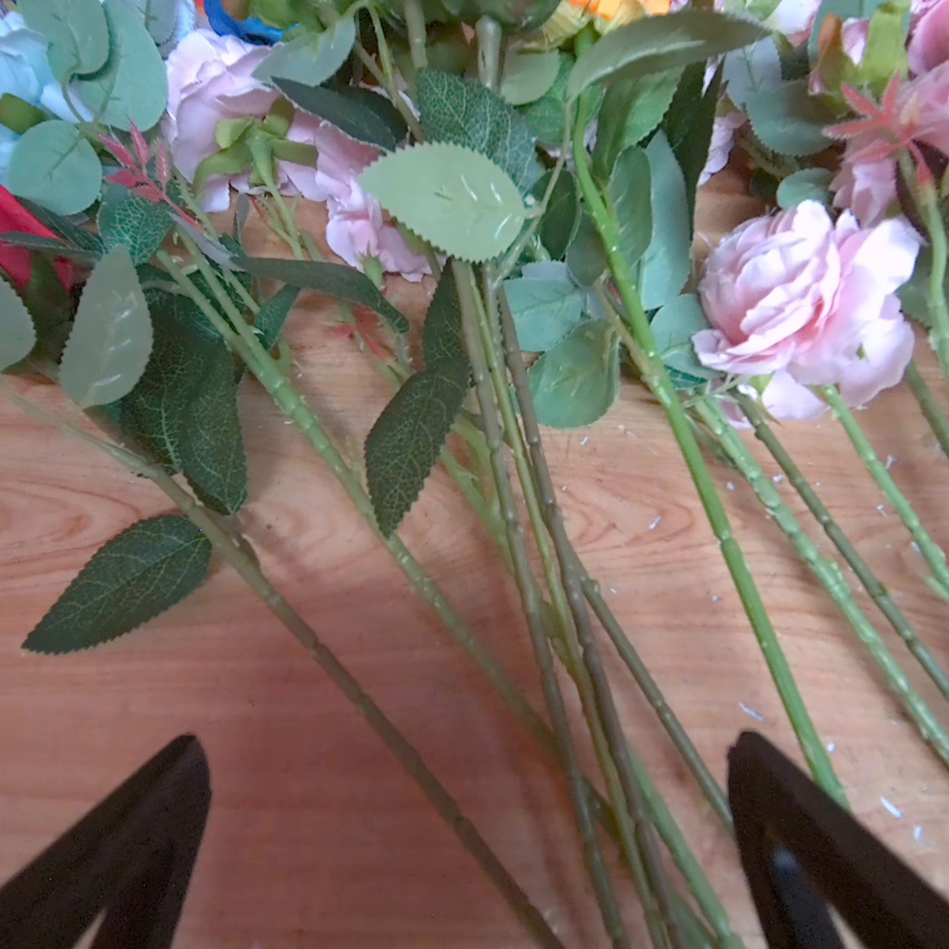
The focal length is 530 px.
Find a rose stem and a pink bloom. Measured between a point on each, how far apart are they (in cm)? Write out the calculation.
Rose stem: at (650, 364), depth ≈ 16.3 cm
Pink bloom: at (803, 281), depth ≈ 16.3 cm
Gap across the image ≈ 5.3 cm
Depth gap = 16.3 - 16.3 = 0.0 cm
Distance = sqrt(gap across the image^2 + depth gap^2) = sqrt(5.3^2 + 0.0^2) = 5.3 cm
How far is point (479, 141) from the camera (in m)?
0.154
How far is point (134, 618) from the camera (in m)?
0.153
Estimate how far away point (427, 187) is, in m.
0.140
